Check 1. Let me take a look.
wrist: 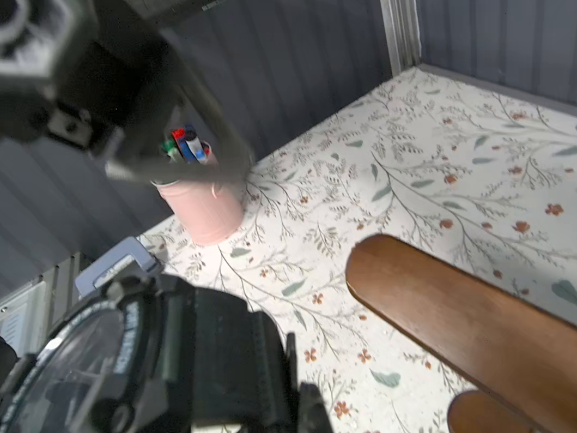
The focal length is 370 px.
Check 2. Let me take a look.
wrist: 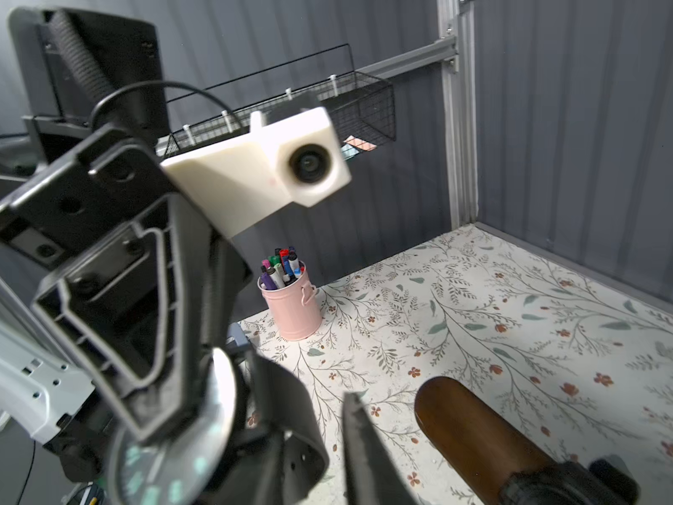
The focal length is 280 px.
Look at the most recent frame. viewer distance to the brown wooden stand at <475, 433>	20 cm
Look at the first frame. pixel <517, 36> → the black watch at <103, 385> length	65 cm
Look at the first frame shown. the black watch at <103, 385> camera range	8 cm
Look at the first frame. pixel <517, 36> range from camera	53 cm
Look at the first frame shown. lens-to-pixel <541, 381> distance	16 cm
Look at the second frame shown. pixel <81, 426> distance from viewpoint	30 cm
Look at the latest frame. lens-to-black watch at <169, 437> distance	7 cm
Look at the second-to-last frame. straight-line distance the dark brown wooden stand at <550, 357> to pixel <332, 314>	25 cm
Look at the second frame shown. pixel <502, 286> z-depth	53 cm
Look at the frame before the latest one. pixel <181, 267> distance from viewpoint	54 cm
